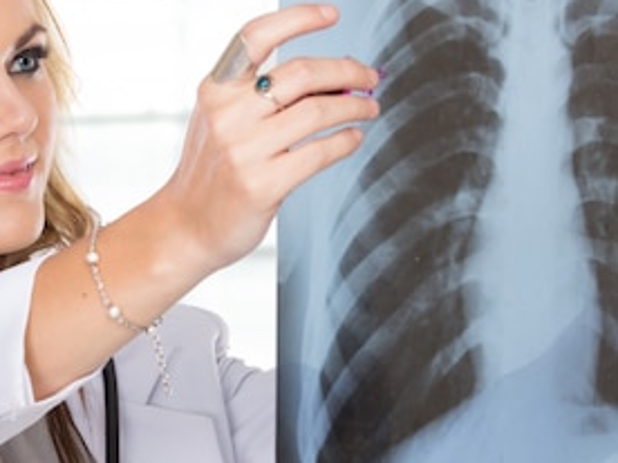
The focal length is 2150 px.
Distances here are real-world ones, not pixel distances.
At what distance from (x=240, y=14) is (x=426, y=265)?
908 centimetres

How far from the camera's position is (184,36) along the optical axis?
10.3 metres

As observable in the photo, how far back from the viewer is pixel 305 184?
1.02 metres

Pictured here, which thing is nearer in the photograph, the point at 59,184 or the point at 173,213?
the point at 173,213

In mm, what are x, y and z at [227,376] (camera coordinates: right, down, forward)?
(-56, 100, 1479)

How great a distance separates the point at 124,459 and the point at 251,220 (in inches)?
17.1

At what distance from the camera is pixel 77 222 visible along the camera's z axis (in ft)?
5.13

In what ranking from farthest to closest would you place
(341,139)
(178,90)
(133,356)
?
(178,90)
(133,356)
(341,139)

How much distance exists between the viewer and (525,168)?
1111 mm

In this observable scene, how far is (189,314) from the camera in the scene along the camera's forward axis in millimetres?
1466

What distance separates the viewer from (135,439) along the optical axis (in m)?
1.34

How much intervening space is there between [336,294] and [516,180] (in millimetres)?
128

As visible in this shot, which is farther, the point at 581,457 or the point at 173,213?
the point at 581,457

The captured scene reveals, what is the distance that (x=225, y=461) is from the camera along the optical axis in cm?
140

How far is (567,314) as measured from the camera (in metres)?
1.15

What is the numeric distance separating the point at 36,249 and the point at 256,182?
2.07 feet

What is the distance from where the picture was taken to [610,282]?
1167mm

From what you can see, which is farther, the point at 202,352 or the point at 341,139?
the point at 202,352

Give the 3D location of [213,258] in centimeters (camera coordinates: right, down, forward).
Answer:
(-4, 1, 94)

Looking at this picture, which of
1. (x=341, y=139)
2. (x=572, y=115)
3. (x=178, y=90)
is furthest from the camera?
(x=178, y=90)

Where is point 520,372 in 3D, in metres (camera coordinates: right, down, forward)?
(0.11, 0.07, 1.14)

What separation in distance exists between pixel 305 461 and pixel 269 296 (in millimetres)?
9222

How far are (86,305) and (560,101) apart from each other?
29 cm
